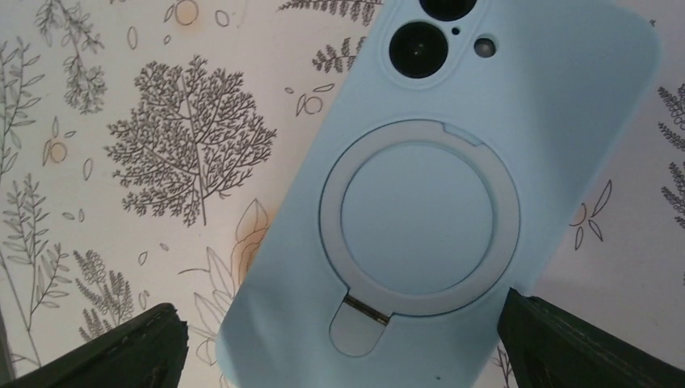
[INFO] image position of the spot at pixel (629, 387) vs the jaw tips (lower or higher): lower
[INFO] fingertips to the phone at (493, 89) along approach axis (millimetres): 30
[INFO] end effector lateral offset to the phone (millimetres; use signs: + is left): -39
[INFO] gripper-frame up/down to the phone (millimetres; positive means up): 57
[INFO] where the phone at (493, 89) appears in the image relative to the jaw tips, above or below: above
